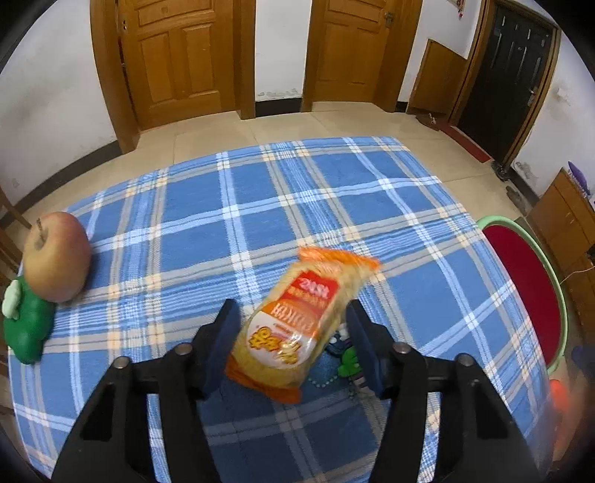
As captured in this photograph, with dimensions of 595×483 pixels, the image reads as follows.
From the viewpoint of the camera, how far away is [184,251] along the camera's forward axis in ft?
0.50

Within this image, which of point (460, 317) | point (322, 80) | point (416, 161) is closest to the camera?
point (460, 317)

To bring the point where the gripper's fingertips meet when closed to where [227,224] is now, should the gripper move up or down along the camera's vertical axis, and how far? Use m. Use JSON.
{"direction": "up", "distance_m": 0.051}

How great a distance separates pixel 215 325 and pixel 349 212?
138 millimetres

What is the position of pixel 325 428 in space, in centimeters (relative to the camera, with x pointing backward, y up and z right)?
(-9.5, -10.0, 1.7)

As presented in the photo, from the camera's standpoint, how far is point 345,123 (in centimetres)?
146.4

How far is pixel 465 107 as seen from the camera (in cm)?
174.6

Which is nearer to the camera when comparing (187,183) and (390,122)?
(187,183)

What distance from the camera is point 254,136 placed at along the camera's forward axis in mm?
1269

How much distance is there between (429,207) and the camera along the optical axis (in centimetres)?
20.0

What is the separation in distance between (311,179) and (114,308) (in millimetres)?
198

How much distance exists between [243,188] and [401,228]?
0.14 m

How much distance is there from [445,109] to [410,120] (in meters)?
0.74

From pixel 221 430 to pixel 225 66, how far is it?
70.10 inches

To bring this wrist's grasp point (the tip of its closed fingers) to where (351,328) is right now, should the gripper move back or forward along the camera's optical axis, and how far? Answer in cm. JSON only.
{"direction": "back", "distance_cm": 3.1}

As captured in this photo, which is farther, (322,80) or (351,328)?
(322,80)

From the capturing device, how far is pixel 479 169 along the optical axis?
1.42 metres

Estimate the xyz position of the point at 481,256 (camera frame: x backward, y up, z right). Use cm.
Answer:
(-16.9, -1.1, 18.3)

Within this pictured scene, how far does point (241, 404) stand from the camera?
0.10 m

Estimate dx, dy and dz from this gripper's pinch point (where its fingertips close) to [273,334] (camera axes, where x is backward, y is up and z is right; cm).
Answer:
(2.8, -0.7, -1.0)

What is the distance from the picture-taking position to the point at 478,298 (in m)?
0.14

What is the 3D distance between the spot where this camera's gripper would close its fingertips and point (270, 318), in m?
0.03

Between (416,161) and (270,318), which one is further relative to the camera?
(416,161)

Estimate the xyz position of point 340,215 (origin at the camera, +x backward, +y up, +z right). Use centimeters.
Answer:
(-18.2, 2.4, 3.7)

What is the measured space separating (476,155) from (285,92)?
1867 millimetres

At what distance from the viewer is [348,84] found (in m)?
1.62

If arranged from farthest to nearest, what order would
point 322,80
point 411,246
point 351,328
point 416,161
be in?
point 322,80 → point 416,161 → point 411,246 → point 351,328
